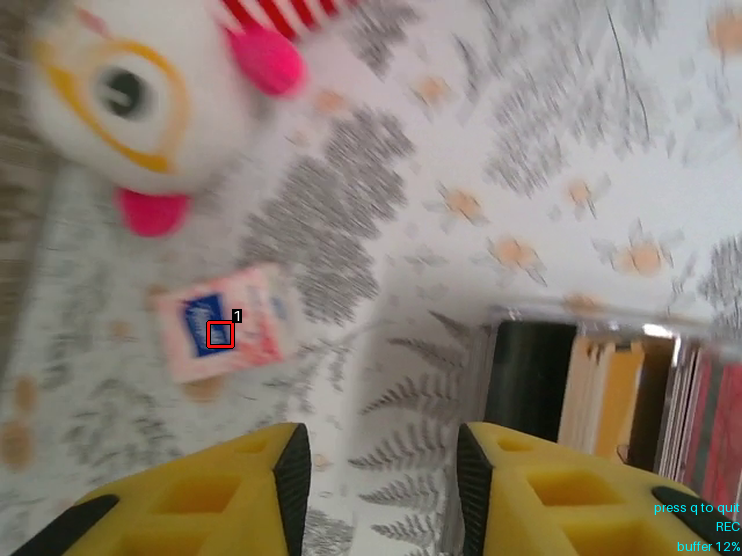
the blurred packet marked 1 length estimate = 7.8 centimetres.
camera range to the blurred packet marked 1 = 24.4 centimetres.
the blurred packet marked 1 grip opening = 5.0 centimetres.
